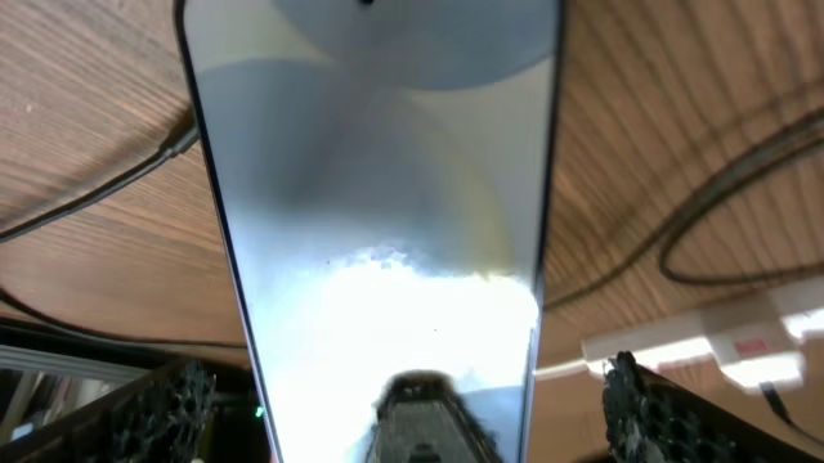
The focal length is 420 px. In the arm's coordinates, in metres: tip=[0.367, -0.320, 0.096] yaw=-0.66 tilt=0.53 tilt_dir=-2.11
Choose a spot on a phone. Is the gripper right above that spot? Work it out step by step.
Phone: at (376, 102)
Going straight down, the gripper lands at: (406, 318)
Gap right in the picture ~ -0.005 m
Gap up in the picture ~ 0.043 m
Picture right, in the arm's axes = (cos(yaw), sin(yaw)) = (cos(-0.66), sin(-0.66)) = (0.790, -0.613)
Picture up, in the arm's axes = (-sin(yaw), cos(yaw)) = (0.613, 0.790)
Move = gap right * picture right + gap up * picture up = -0.005 * (0.790, -0.613) + 0.043 * (0.613, 0.790) = (0.022, 0.037) m
Target = tip + move = (0.367, -0.320) + (0.022, 0.037) = (0.389, -0.283) m
Distance to move = sqrt(0.022**2 + 0.037**2) = 0.043 m
Lined up (within 0.02 m)? 0.043 >= 0.02, so no
